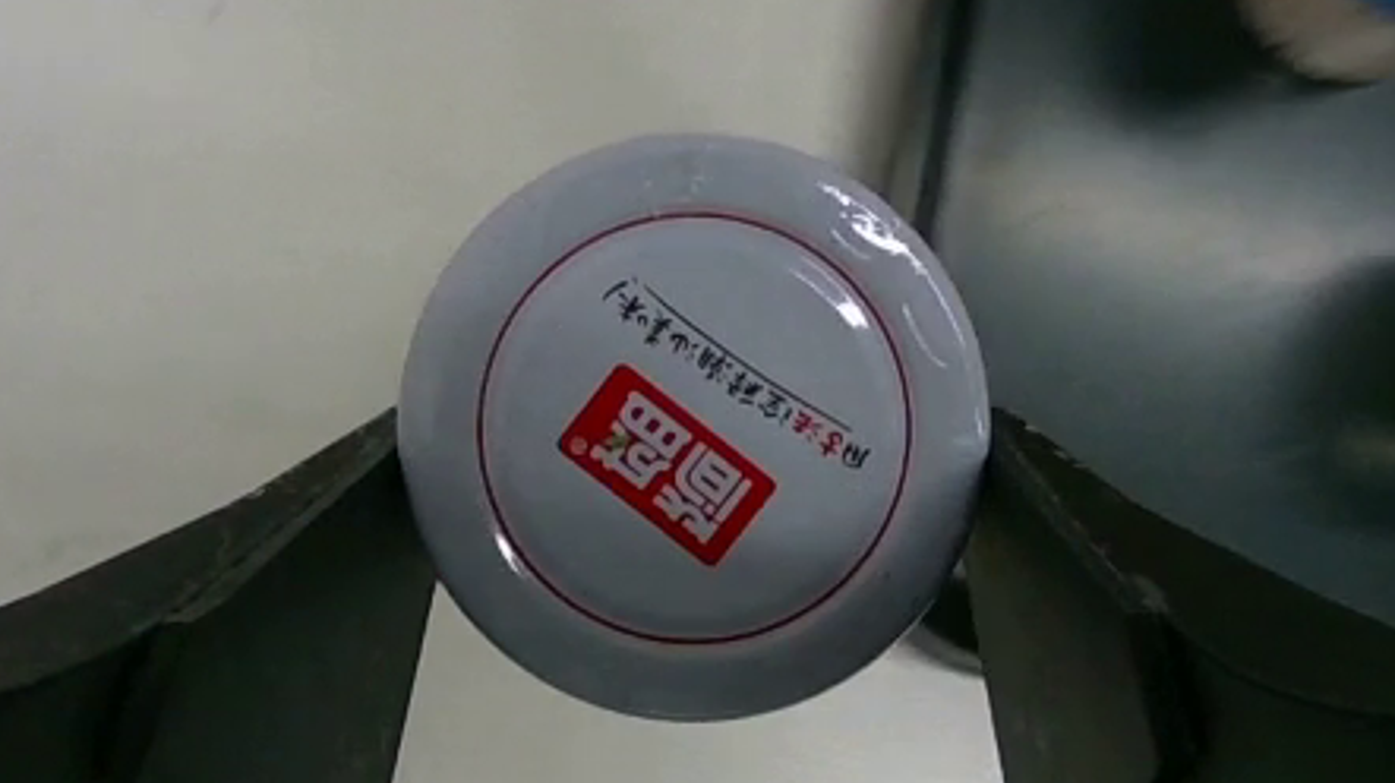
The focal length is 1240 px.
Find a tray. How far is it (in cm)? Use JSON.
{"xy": [1222, 263], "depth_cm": 28.0}
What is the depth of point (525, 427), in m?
0.125
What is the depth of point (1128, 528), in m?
0.101
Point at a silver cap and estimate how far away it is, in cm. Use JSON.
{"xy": [695, 393], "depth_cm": 12.5}
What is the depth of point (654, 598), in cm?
12.5
